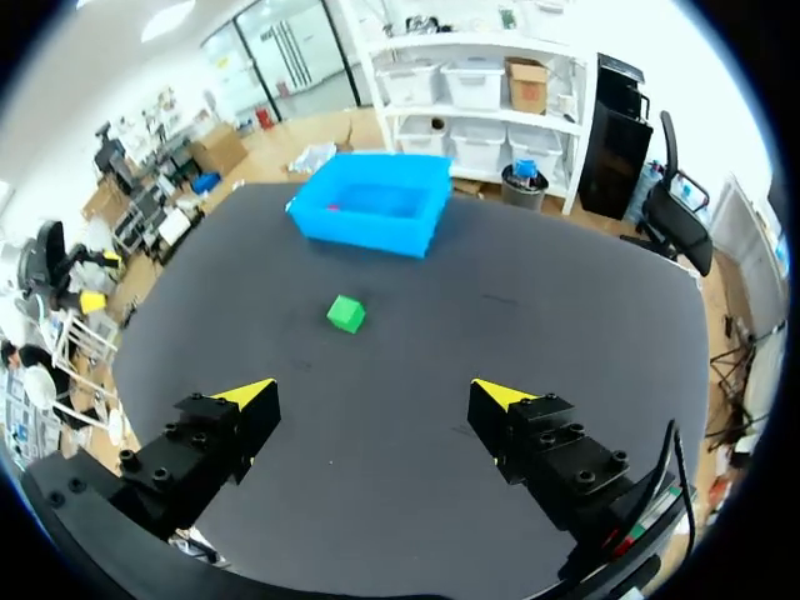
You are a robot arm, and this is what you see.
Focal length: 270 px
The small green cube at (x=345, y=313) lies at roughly 12 inches from the camera.
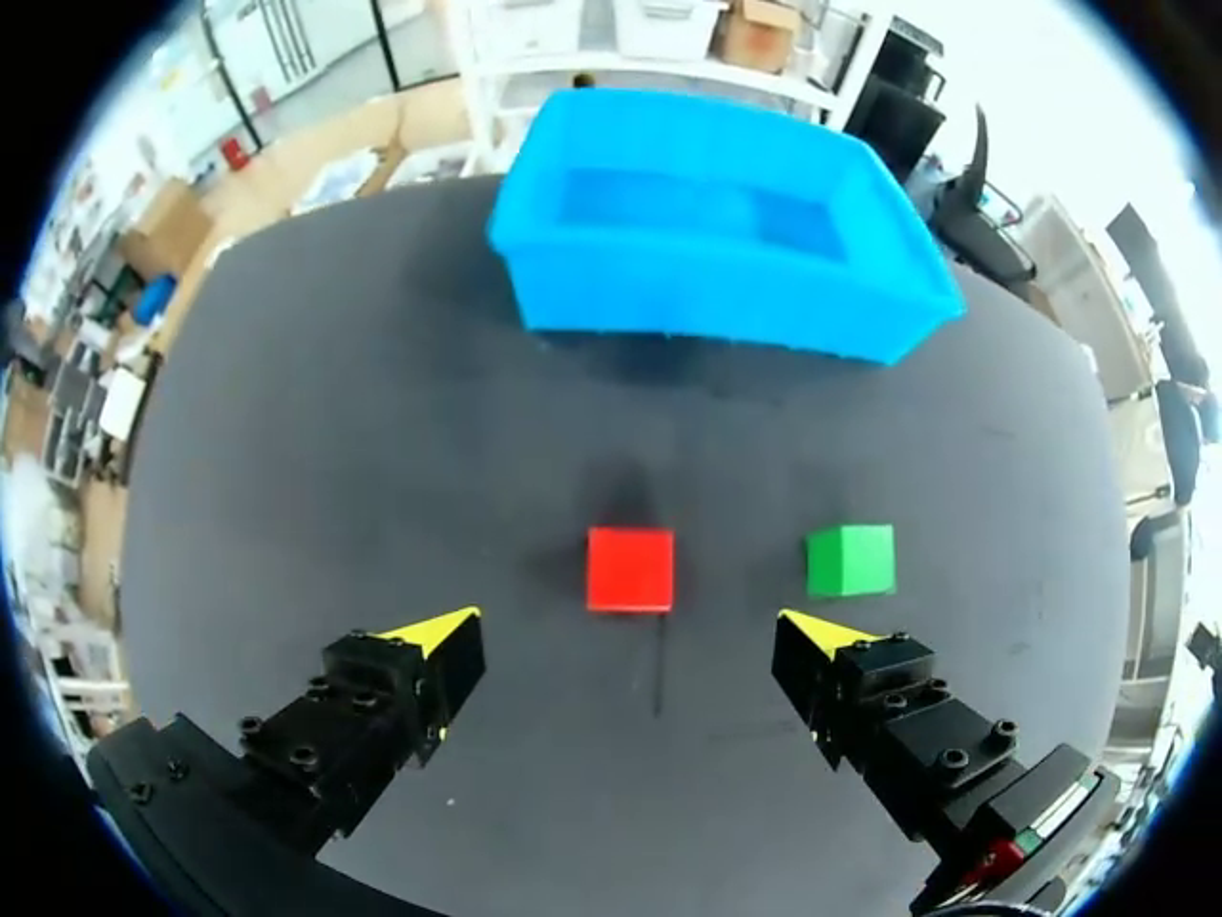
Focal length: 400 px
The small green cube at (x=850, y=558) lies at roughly 6 inches from the camera.
